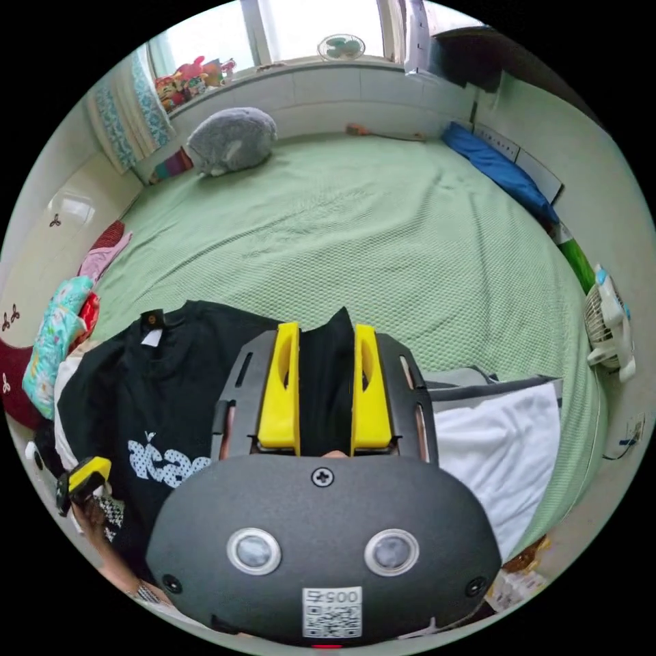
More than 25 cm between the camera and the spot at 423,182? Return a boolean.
True
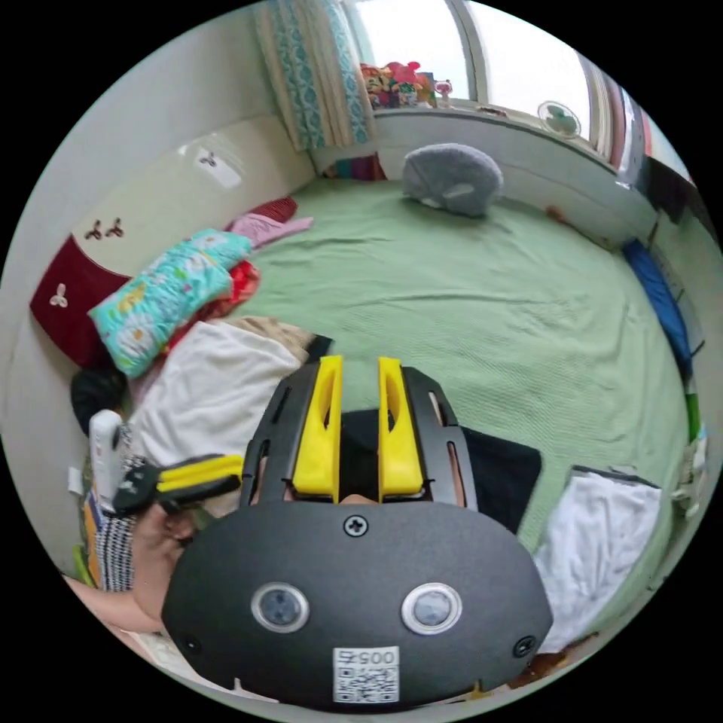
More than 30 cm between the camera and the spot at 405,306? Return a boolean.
True
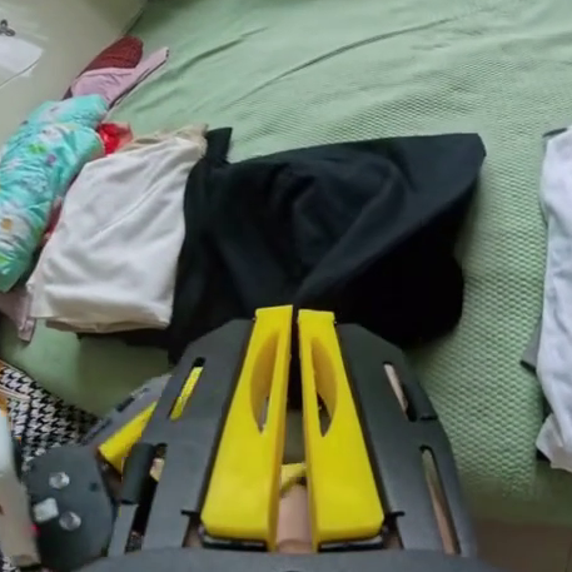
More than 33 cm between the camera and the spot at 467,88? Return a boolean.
True
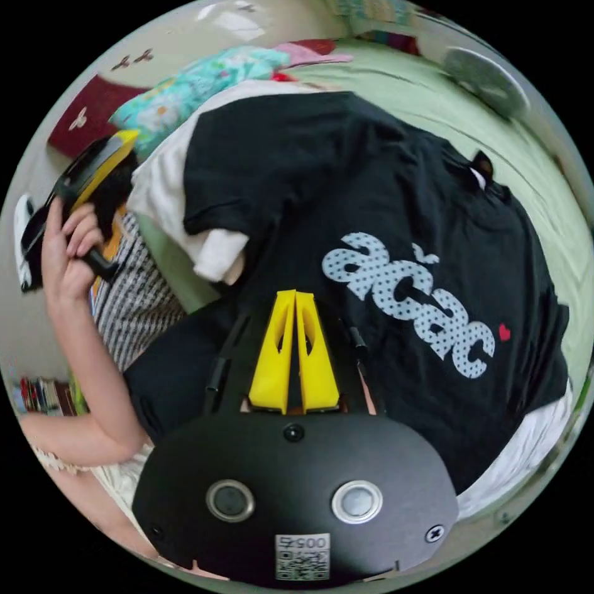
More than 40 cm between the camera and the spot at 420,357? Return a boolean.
False
